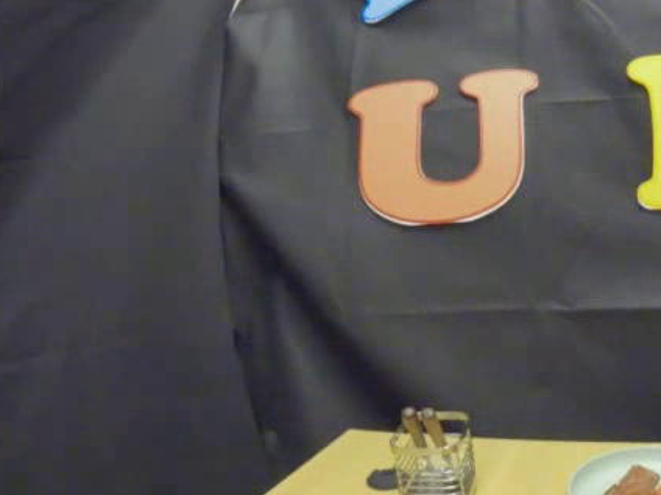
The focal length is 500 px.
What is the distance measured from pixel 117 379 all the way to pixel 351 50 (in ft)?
2.493

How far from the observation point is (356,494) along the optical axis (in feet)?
1.776

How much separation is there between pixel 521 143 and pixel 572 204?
0.143 m

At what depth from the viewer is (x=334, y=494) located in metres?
0.552

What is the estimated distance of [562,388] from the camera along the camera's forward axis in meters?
0.685

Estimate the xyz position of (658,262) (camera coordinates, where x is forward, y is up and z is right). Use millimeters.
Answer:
(628, -7, 475)

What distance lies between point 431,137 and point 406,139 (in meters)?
0.042

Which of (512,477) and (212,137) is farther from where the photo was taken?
(212,137)

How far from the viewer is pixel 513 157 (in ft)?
2.483

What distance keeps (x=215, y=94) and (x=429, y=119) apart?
1.432ft

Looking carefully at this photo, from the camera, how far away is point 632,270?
0.648 meters

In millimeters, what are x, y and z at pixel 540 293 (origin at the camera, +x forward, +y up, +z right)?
(716, -77, 319)

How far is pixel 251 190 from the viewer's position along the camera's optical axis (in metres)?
0.923

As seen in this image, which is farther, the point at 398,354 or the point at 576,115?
the point at 398,354

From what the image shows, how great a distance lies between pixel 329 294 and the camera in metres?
0.871

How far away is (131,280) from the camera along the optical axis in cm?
79.4

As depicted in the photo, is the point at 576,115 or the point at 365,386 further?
the point at 365,386

